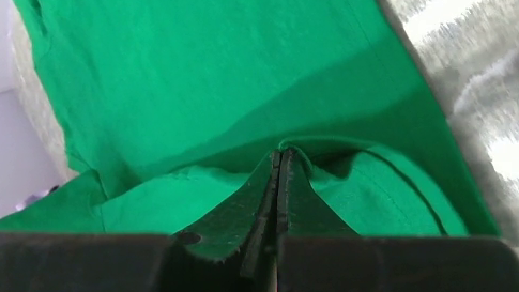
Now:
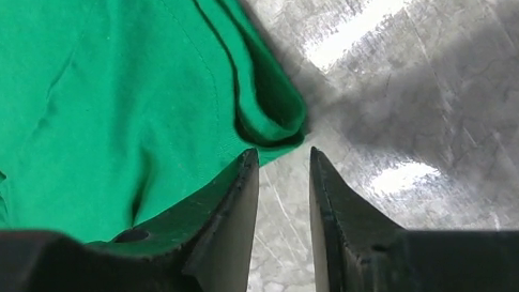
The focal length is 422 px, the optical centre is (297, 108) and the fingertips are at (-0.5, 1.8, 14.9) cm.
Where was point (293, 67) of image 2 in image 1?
[494, 198]
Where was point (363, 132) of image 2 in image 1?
out of view
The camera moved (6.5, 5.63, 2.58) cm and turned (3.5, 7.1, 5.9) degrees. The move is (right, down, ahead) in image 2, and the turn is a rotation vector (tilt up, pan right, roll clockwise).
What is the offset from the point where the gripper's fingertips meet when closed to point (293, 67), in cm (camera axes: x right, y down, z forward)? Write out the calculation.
Match in image 1: (494, 198)
Lens distortion: small
With the camera's turn undone = (494, 198) rotated by (-3.5, -7.1, -5.9) degrees = (445, 203)
Parallax in x = 445 - 293 = 152 px
Pixels from centre = 445 - 297 = 148 px
Depth = (focal length * move right - pixels from centre * move ahead) / parallax = (422 * 6.5 - 148 * 2.58) / 152 = (2743 - 381.84) / 152 = 2361.16 / 152 = 15.5 cm
Right of the camera = (x - centre x) * depth / focal length = (293 - 297) * 15.5 / 422 = -0.1 cm
Down from the camera = (y - centre y) * depth / focal length = (67 - 108) * 15.5 / 422 = -1.5 cm
From the fingertips = (right, down, depth) - fingertips = (-0.1, -1.5, 15.5) - (-0.5, 1.8, 14.9) = (0.4, -3.3, 0.6) cm
Between the fingers? no
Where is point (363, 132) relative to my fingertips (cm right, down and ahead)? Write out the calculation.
Match in image 1: out of view, so can't triangulate
Depth ~ 14.9 cm
Right of the camera = (x - centre x) * depth / focal length = (363 - 297) * 14.9 / 422 = 2.3 cm
Down from the camera = (y - centre y) * depth / focal length = (132 - 108) * 14.9 / 422 = 0.8 cm
From the fingertips = (right, down, depth) - fingertips = (2.3, 0.8, 14.9) - (-0.5, 1.8, 14.9) = (2.8, -1.0, 0.0) cm
Between the fingers? maybe
